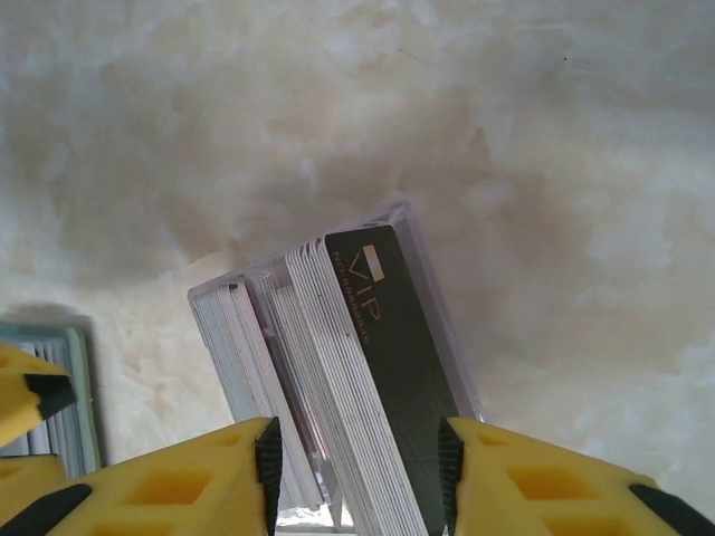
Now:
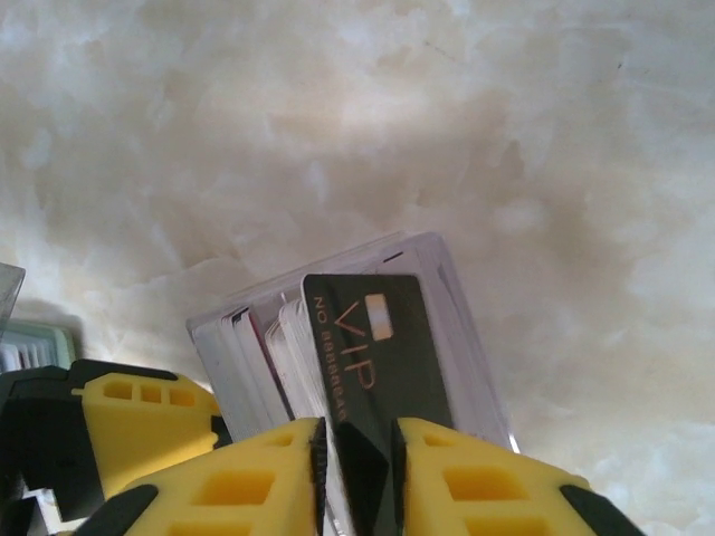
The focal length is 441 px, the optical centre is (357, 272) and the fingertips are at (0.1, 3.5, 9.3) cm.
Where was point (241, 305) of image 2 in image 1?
[240, 275]
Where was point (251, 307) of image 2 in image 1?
[247, 275]
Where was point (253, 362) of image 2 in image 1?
[247, 327]
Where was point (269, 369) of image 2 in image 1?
[262, 333]
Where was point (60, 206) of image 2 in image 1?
[75, 213]
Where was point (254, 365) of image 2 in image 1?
[248, 330]
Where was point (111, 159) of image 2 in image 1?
[122, 167]
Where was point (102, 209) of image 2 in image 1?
[113, 213]
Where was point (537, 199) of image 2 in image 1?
[503, 178]
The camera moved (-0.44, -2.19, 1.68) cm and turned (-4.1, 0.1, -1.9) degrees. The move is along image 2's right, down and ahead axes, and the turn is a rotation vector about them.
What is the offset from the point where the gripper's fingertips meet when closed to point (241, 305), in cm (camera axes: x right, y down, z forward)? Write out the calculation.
Same point in image 1: (240, 275)
Lens distortion: small
Without the rotation = (240, 275) rotated by (4.1, -0.1, 1.9) degrees = (239, 239)
Disparity in y = 239 − 305 = -66 px
Pixels from centre = 239 − 272 = -33 px
Depth = (focal length × move down − pixels from centre × move ahead) ÷ disparity = (441 × (-2.19) − (-33) × 1.68) ÷ (-66) = (-965.79 − (-55.44)) ÷ (-66) = -910.35 ÷ (-66) = 13.8 cm
Right of the camera = (x − centre x) × depth ÷ focal length = (241 − 357) × 13.8 ÷ 441 = -3.6 cm
Down from the camera = (y − centre y) × depth ÷ focal length = (305 − 272) × 13.8 ÷ 441 = 1.0 cm
Offset = (right, down, depth) − fingertips = (-3.6, 1.0, 13.8) − (0.1, 3.5, 9.3) = (-3.7, -2.5, 4.5) cm
Between the fingers? no
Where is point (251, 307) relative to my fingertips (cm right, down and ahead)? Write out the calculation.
Same point in image 1: (247, 275)
Lens distortion: small
Without the rotation = (247, 275) rotated by (4.1, -0.1, 1.9) degrees = (246, 240)
Disparity in y = 240 − 307 = -67 px
Pixels from centre = 240 − 272 = -32 px
Depth = (focal length × move down − pixels from centre × move ahead) ÷ disparity = (441 × (-2.19) − (-32) × 1.68) ÷ (-67) = (-965.79 − (-53.76)) ÷ (-67) = -912.03 ÷ (-67) = 13.6 cm
Right of the camera = (x − centre x) × depth ÷ focal length = (251 − 357) × 13.6 ÷ 441 = -3.3 cm
Down from the camera = (y − centre y) × depth ÷ focal length = (307 − 272) × 13.6 ÷ 441 = 1.1 cm
Offset = (right, down, depth) − fingertips = (-3.3, 1.1, 13.6) − (0.1, 3.5, 9.3) = (-3.4, -2.4, 4.3) cm
Between the fingers? no
